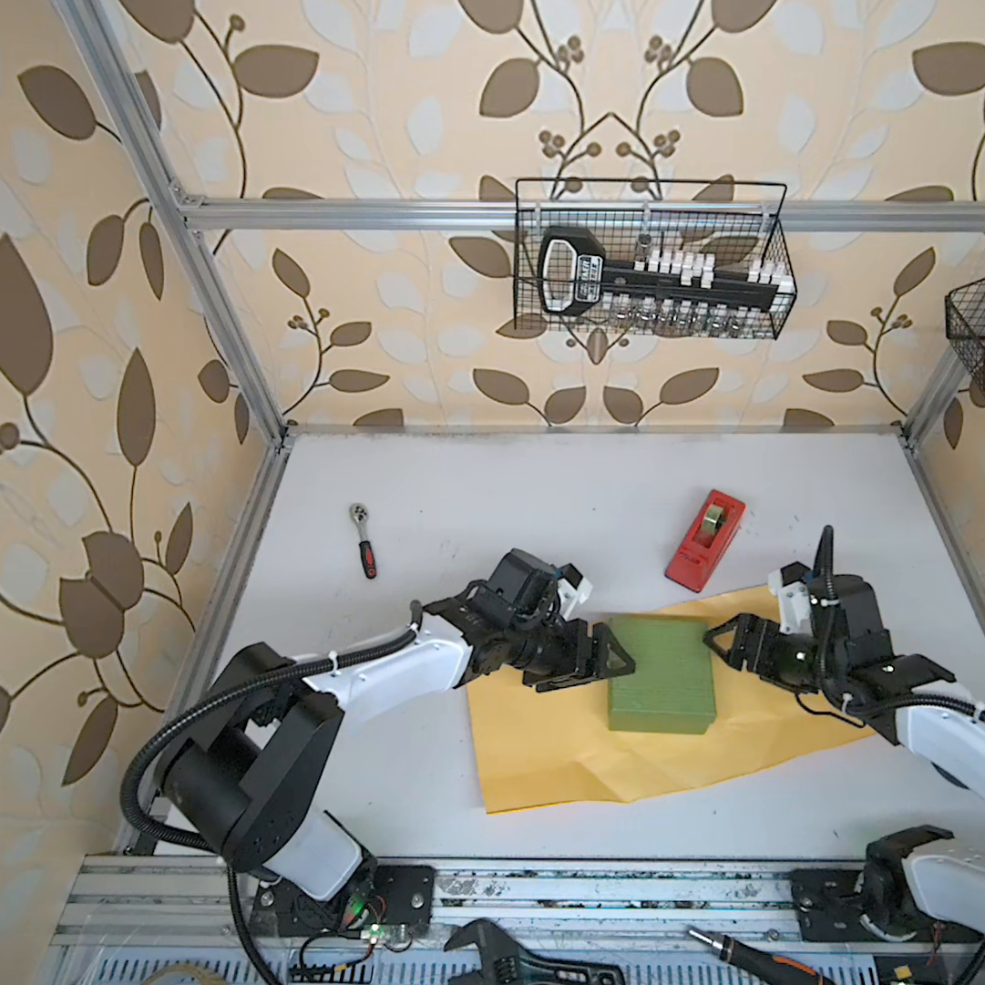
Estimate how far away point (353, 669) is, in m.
0.519
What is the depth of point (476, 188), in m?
0.917
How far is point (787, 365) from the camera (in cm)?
115.2
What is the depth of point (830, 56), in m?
0.796
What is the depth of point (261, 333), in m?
1.107
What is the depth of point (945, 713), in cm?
56.7
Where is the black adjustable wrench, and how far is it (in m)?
(501, 968), 0.707 m
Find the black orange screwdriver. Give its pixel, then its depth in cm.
(779, 973), 69.3 cm
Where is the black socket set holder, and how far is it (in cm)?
(576, 273), 85.3 cm
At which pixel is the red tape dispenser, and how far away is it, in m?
(711, 532), 1.016 m
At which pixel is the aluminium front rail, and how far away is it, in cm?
(638, 918), 74.4 cm
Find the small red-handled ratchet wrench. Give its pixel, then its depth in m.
(359, 514), 1.091 m
